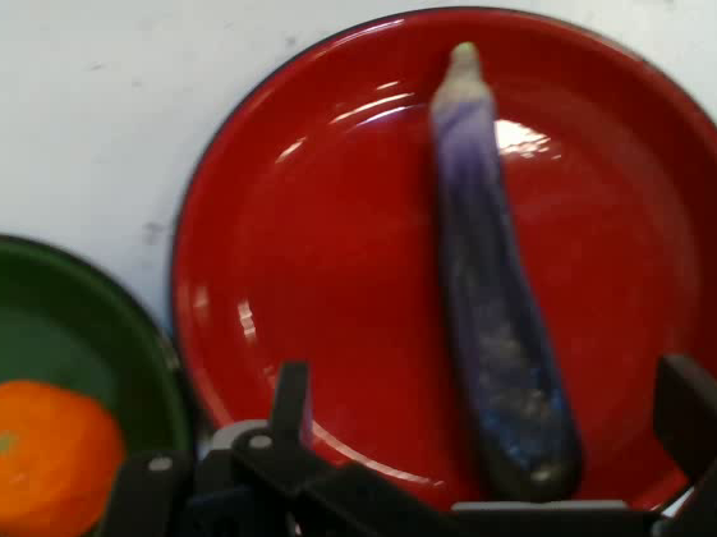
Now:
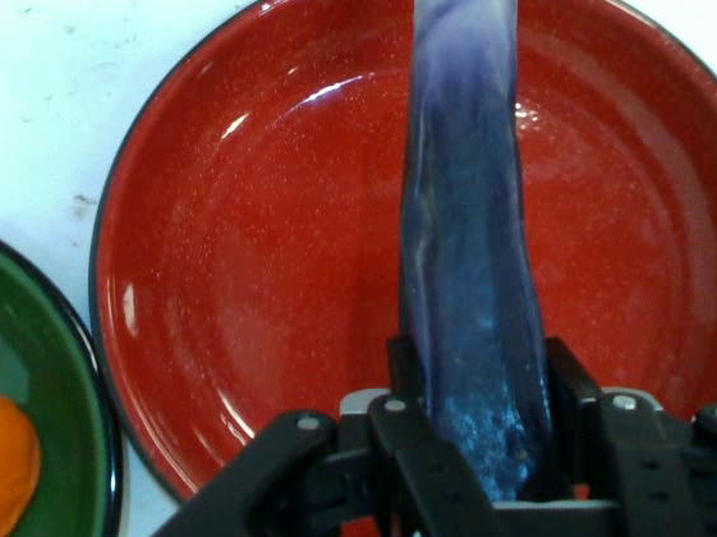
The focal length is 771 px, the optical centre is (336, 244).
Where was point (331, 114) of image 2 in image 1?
[365, 146]
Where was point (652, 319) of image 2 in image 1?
[652, 311]
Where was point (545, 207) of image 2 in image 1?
[554, 219]
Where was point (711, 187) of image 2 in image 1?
[696, 196]
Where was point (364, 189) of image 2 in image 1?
[397, 210]
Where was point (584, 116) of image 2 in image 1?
[584, 140]
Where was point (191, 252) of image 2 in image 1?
[250, 269]
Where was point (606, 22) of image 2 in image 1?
[598, 59]
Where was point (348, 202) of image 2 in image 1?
[383, 221]
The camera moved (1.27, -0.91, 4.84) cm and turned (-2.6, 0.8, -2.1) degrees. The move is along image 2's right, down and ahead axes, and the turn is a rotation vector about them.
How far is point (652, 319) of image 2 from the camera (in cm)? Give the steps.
Same point in image 1: (652, 311)
Lens distortion: small
Without the rotation = (652, 311) rotated by (2.6, -0.8, 2.1) degrees = (637, 287)
Parallax in y = 287 − 319 = -32 px
Pixels from centre = 287 − 244 = 43 px
Depth = (focal length × move down − pixels from centre × move ahead) / parallax = (771 × (-0.91) − 43 × 4.84) / (-32) = (-701.61 − 208.12) / (-32) = -909.73 / (-32) = 28.4 cm
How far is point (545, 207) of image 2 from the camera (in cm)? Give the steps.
Same point in image 1: (554, 219)
Lens distortion: small
Without the rotation = (554, 219) rotated by (2.6, -0.8, 2.1) degrees = (544, 192)
Parallax in y = 192 − 207 = -15 px
Pixels from centre = 192 − 244 = -52 px
Depth = (focal length × move down − pixels from centre × move ahead) / parallax = (771 × (-0.91) − (-52) × 4.84) / (-15) = (-701.61 − (-251.68)) / (-15) = -449.93 / (-15) = 30.0 cm
